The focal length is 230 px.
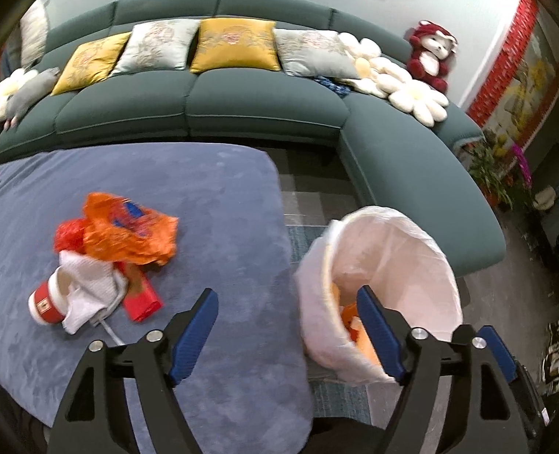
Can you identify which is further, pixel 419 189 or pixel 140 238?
pixel 419 189

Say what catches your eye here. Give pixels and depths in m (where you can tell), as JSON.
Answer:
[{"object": "red paper cup", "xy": [46, 307]}, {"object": "red packet", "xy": [142, 302], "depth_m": 0.234}, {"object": "bin", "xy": [440, 257], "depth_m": 0.299}, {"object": "white cloth", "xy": [89, 284]}, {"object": "orange plastic bag", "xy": [127, 232], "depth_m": 0.240}, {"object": "desk", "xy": [212, 195], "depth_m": 0.380}]

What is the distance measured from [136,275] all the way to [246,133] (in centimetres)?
81.3

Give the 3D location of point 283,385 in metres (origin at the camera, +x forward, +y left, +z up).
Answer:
(0.230, -0.003, -0.196)

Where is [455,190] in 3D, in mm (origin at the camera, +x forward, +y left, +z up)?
(697, -703, 149)

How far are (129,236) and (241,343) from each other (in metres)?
0.20

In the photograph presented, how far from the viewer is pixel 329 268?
232 mm

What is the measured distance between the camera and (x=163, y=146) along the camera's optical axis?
1.414ft

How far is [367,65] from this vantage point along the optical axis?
3.573 feet

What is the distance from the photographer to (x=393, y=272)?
378mm

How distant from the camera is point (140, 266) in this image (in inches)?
10.92

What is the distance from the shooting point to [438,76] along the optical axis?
3.817 ft

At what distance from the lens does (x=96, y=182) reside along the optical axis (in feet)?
1.11

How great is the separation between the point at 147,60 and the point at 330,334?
1.27 meters

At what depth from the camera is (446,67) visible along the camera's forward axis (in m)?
1.07

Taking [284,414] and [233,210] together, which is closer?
[284,414]

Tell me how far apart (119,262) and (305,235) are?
2.480 ft

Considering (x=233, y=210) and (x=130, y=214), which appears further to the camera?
(x=233, y=210)
